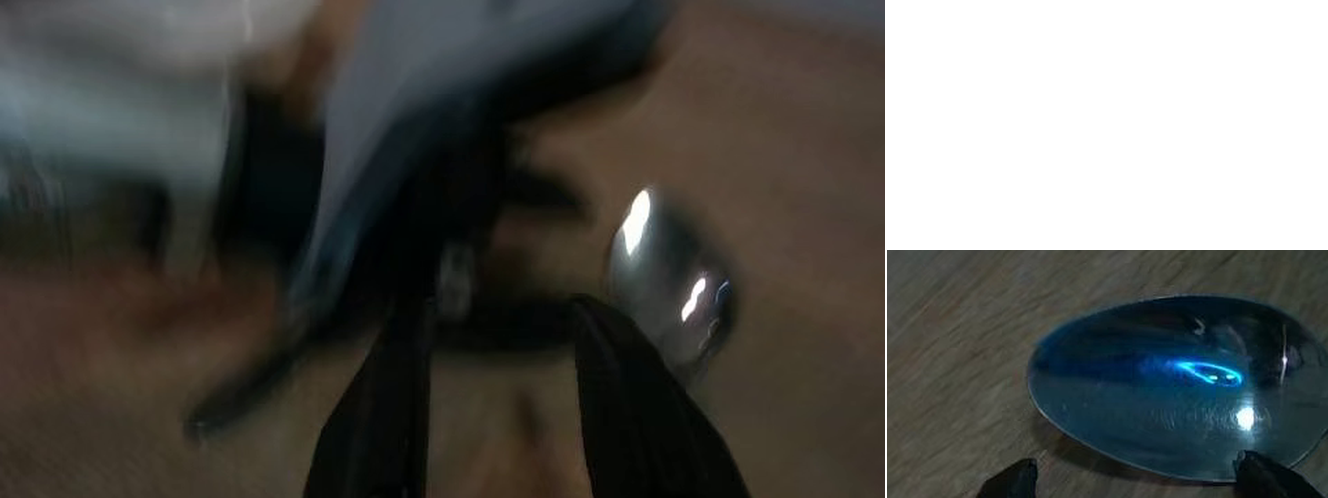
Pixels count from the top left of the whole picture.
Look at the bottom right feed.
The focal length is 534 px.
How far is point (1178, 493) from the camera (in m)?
0.117
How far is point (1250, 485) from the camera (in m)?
0.103
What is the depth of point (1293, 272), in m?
0.145
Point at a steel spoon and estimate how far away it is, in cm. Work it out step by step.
Pixel: (1182, 387)
Opposite edges: (1268, 306), (1268, 456)
Size in pixels = 456 - 306 = 150 px
Real size ~ 3.2 cm
Depth = focal length * real size / size in pixels = 534 * 3.2 / 150 = 11.4 cm
